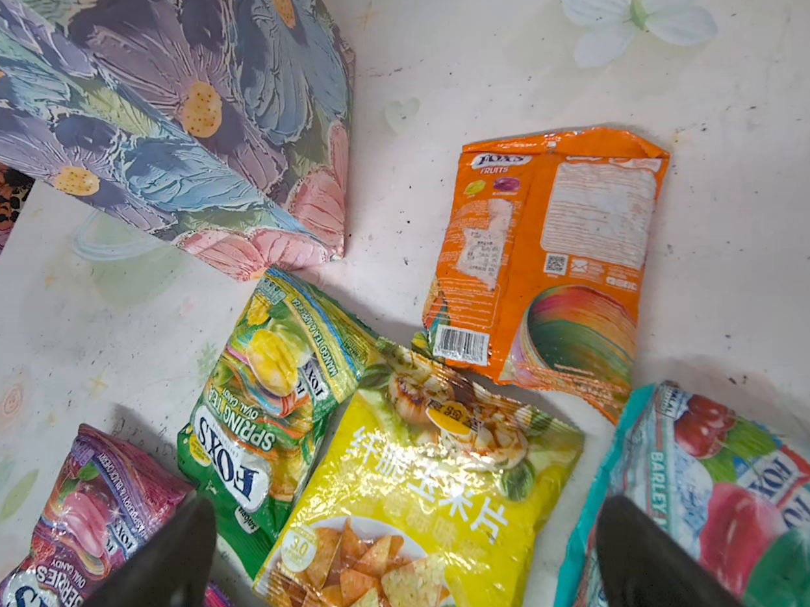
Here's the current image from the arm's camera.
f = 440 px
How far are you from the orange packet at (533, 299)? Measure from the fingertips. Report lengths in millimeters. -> ~166 mm.
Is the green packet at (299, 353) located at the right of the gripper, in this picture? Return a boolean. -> False
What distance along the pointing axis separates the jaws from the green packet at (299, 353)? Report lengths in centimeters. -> ~17.3 cm.
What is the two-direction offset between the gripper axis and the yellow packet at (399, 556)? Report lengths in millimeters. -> 5 mm left and 139 mm down.
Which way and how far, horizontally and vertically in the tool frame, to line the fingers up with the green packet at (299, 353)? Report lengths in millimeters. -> 74 mm left and 91 mm down.
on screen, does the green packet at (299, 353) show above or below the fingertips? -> Above.
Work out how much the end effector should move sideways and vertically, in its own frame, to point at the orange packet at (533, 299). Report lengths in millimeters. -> 68 mm right and 36 mm down.
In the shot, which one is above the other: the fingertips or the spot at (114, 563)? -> The fingertips.
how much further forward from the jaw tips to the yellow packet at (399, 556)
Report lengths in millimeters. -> ~78 mm.
